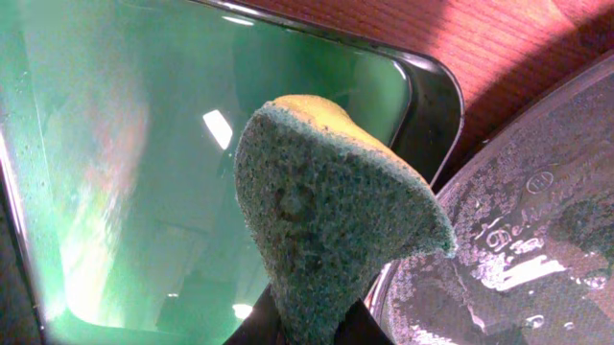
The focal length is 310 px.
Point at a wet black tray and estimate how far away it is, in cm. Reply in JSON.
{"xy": [537, 220], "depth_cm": 18.6}
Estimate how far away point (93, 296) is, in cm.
20.1
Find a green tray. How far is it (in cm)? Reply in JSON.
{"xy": [114, 144], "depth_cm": 14.6}
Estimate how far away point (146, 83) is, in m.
0.132
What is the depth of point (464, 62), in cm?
13.6
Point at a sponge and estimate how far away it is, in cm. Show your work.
Position in the image: (326, 211)
Edge pixels: (251, 117), (370, 280)
Apparent span = √((370 − 251)² + (280 − 117)²) = 202 px
True span ≈ 4.7 cm
Depth = focal length × true span / apparent span = 310 × 4.7 / 202 = 7.2 cm
